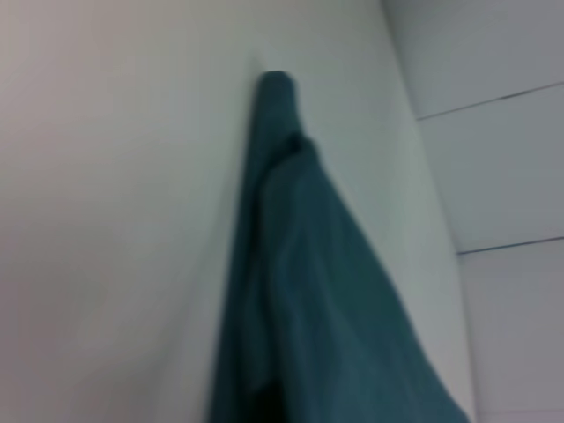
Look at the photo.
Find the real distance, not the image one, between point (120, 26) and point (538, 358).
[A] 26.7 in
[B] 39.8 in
[B] 39.8 in
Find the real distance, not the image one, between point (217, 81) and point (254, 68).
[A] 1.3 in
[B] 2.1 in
[B] 2.1 in
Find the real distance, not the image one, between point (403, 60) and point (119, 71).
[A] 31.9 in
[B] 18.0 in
[A] 31.9 in
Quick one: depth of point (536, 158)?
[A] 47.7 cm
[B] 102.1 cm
[B] 102.1 cm
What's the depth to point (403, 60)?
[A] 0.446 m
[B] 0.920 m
[B] 0.920 m
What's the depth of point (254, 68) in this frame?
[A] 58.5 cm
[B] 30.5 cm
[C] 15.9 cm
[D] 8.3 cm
[B] 30.5 cm
